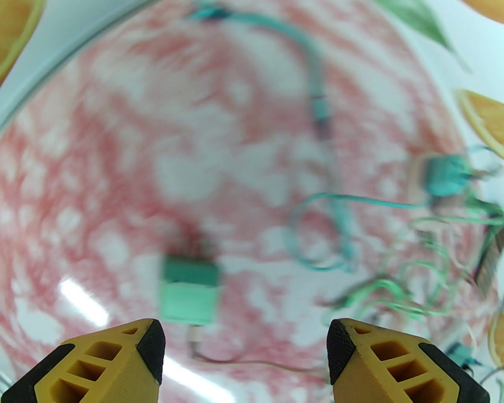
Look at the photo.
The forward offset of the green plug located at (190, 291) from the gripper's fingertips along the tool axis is 6.2 cm.
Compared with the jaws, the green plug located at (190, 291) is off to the left.
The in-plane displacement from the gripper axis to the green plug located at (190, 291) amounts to 2.8 cm left and 4.5 cm down.
